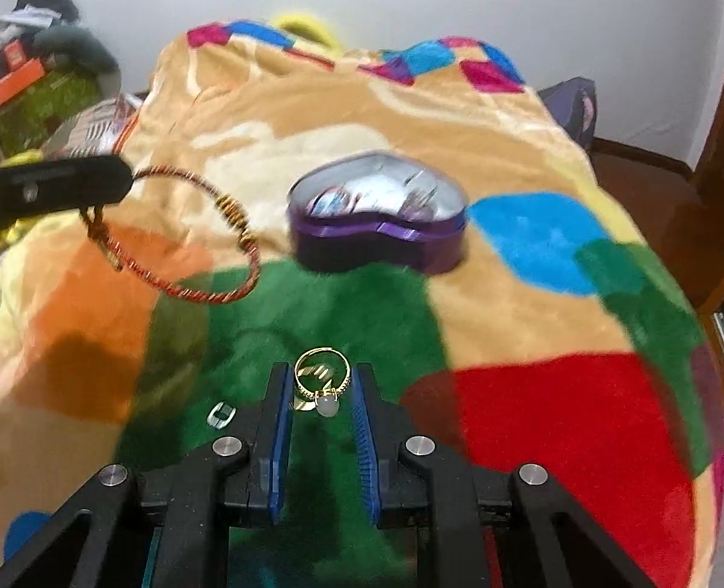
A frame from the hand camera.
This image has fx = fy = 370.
**Quick one: the point at (186,341) nearer the lens than the point at (341,278)?**
Yes

**Estimate the camera's range to the point at (334,546). Answer in centimetres. Round it. Number only.**
11

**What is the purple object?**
It is an open, heart-shaped container with small items inside.

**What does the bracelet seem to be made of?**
It seems to be made of braided or twisted cord.

**From the viewpoint of this shot, is the blanket at (568,427) under 20 centimetres away?**
Yes

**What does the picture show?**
A robot gripper is positioned around a gold-coloured ring above a colourful blanket, with a braided bracelet held at the left and a purple heart-shaped container of small items behind.

